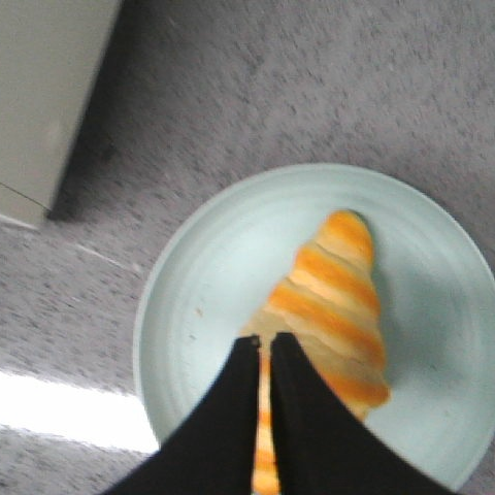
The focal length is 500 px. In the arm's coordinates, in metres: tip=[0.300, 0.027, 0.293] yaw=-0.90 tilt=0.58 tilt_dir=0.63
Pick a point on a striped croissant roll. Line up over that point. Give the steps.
Striped croissant roll: at (331, 308)
Spot straight below the gripper: (263, 358)
Offset right in the image ≈ 0.035 m
Offset up in the image ≈ 0.025 m
Image right, in the arm's axes = (cos(yaw), sin(yaw)) = (cos(-0.90), sin(-0.90)) = (0.622, -0.783)
Image up, in the arm's axes = (-sin(yaw), cos(yaw)) = (0.783, 0.622)
Move = offset right · image right + offset up · image up = 0.035 · (0.622, -0.783) + 0.025 · (0.783, 0.622) = (0.041, -0.012) m
New position = tip + move = (0.300, 0.027) + (0.041, -0.012) = (0.341, 0.015) m
Length of the move = √(0.041² + (-0.012)²) = 0.043 m
Already lined up (within 0.02 m)? 0.043 ≥ 0.02, so no
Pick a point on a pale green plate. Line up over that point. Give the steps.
Pale green plate: at (204, 308)
Spot straight below the gripper: (263, 358)
Offset right in the image ≈ -0.034 m
Offset up in the image ≈ 0.030 m
Image right, in the arm's axes = (cos(yaw), sin(yaw)) = (cos(-0.90), sin(-0.90)) = (0.622, -0.783)
Image up, in the arm's axes = (-sin(yaw), cos(yaw)) = (0.783, 0.622)
Move = offset right · image right + offset up · image up = -0.034 · (0.622, -0.783) + 0.030 · (0.783, 0.622) = (0.002, 0.045) m
New position = tip + move = (0.300, 0.027) + (0.002, 0.045) = (0.302, 0.072) m
Length of the move = √(0.002² + 0.045²) = 0.045 m
Already lined up (within 0.02 m)? 0.045 ≥ 0.02, so no
